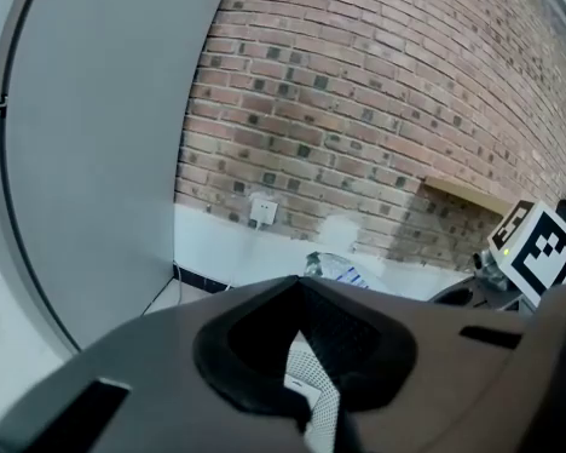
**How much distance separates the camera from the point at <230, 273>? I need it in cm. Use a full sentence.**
The camera is separated from the point at <230, 273> by 74.6 cm.

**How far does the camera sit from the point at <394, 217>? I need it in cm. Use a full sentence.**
The z-distance from the camera to the point at <394, 217> is 62.6 cm.

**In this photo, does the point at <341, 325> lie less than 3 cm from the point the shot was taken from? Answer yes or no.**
no

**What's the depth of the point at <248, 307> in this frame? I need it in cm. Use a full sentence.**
The camera is separated from the point at <248, 307> by 7.6 cm.

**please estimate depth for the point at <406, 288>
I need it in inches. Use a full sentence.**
The point at <406, 288> lies at roughly 30.5 in from the camera.

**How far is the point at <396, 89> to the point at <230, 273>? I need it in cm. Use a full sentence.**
The estimated distance from the point at <230, 273> to the point at <396, 89> is 92.4 cm.

